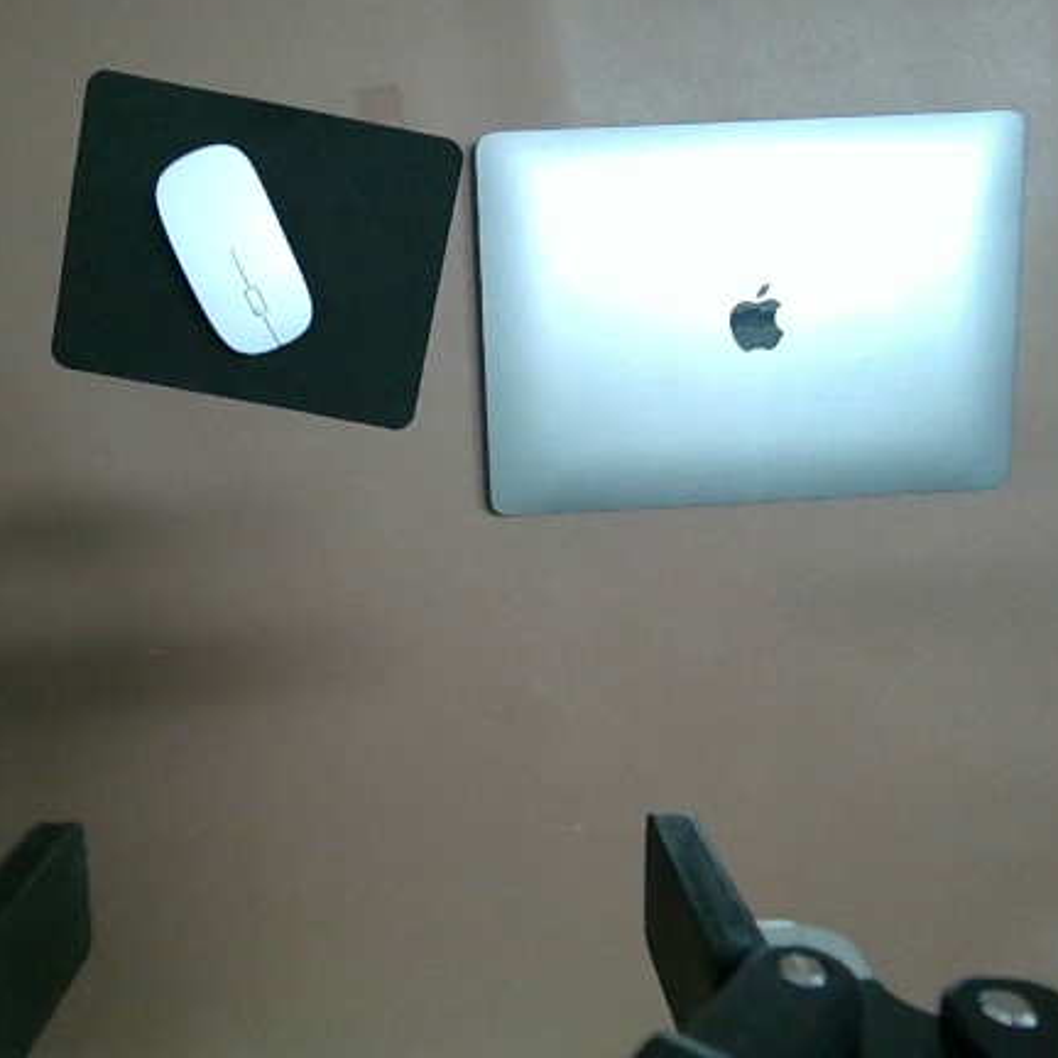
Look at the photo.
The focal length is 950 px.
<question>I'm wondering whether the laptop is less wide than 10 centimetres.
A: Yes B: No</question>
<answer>B</answer>
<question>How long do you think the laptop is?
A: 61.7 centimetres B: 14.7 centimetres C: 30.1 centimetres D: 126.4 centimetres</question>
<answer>C</answer>
